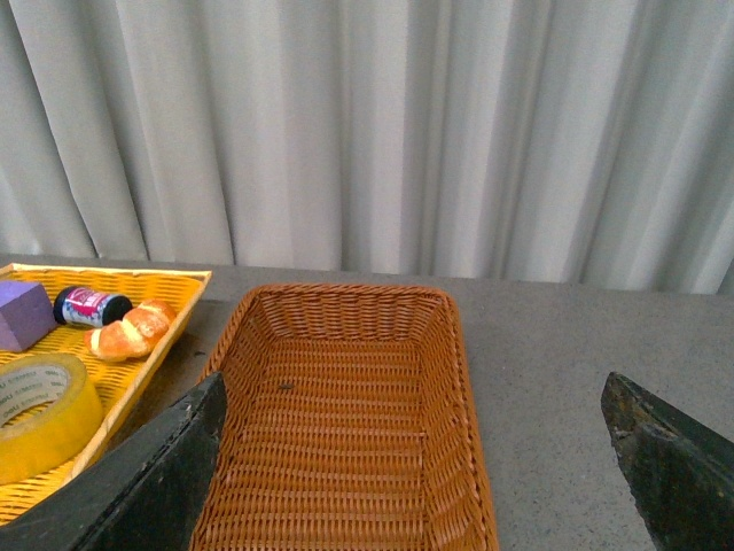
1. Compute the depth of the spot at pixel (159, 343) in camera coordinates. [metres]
0.462 metres
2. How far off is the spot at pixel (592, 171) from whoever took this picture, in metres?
0.603 metres
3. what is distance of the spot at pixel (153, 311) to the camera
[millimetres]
511 millimetres
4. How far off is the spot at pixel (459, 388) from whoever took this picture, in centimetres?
39.7 centimetres
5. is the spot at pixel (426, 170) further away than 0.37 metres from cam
Yep
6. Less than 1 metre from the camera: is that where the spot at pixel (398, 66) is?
Yep
